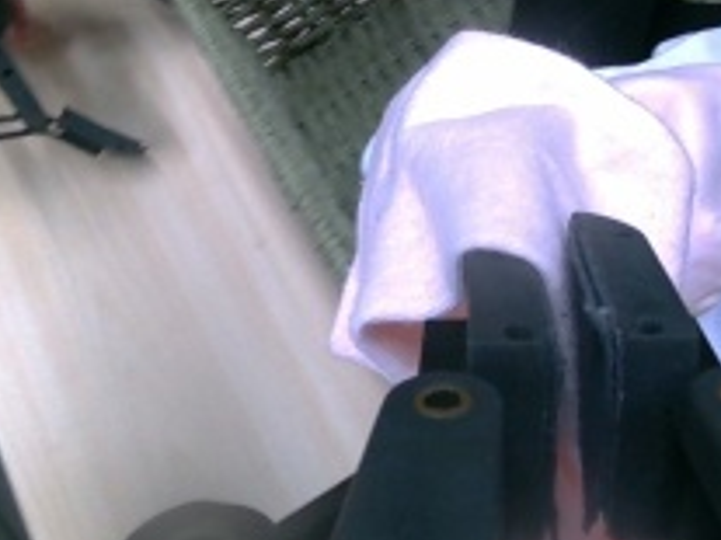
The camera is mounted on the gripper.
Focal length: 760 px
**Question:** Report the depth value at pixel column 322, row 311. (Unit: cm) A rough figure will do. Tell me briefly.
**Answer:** 35 centimeters, roughly.

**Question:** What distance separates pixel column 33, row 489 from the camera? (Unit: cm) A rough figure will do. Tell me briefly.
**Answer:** I'd estimate 37 centimeters.

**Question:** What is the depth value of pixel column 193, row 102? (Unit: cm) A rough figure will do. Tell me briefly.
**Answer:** Around 40 centimeters.

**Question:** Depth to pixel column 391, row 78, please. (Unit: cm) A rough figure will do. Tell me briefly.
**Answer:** 36 centimeters from the camera.

